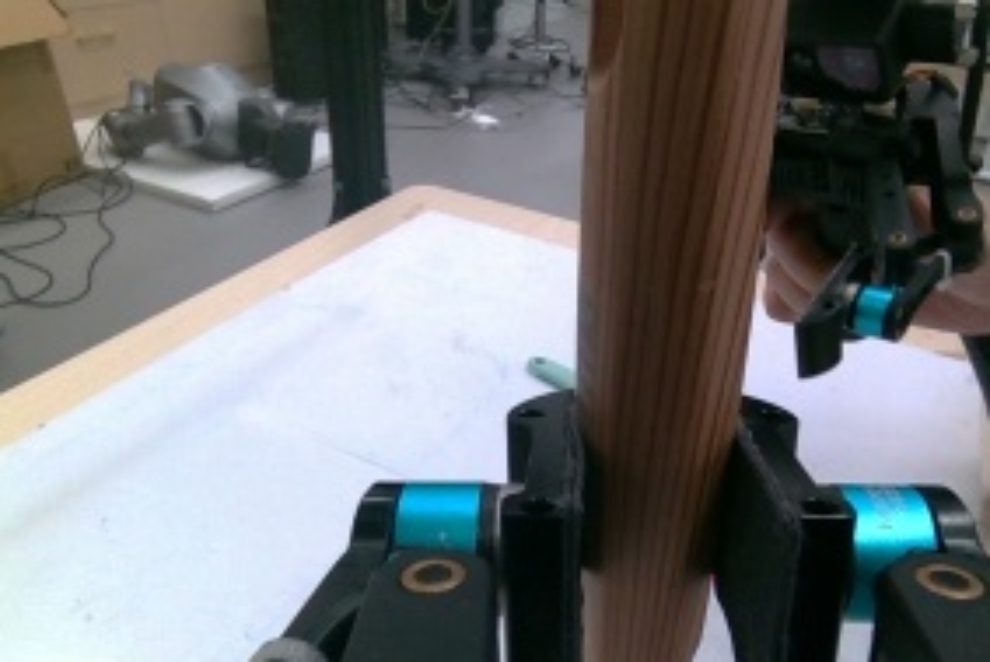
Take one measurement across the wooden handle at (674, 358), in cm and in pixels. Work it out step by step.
Physical span ≈ 1.9 cm
Edge pixels: (577, 349), (744, 366)
Span in the image = sqrt((744 - 577)^2 + (366 - 349)^2) = 168 px
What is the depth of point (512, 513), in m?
0.077
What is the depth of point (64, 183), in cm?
222.3
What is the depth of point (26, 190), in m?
2.109
